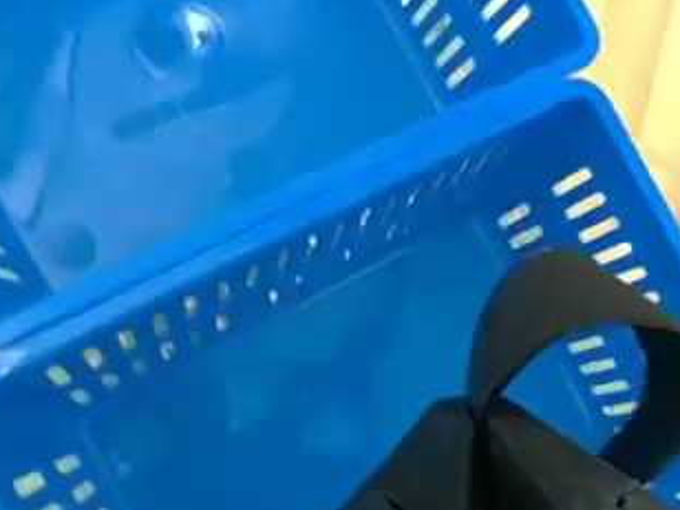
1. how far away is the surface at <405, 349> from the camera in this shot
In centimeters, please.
20.0
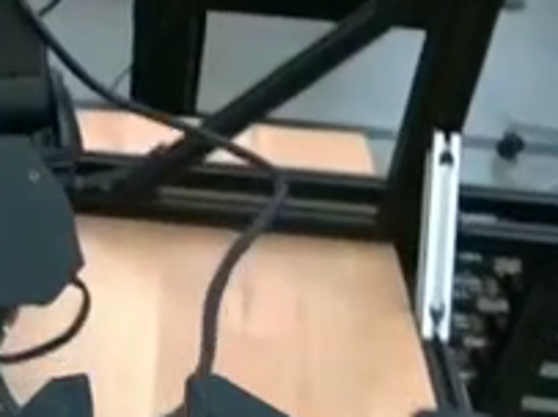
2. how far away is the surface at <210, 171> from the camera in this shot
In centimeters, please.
77.2
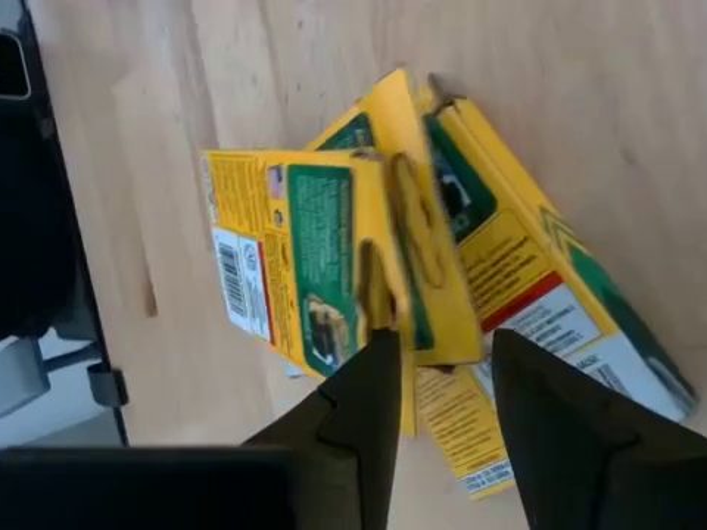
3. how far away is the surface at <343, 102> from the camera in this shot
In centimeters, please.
16.4
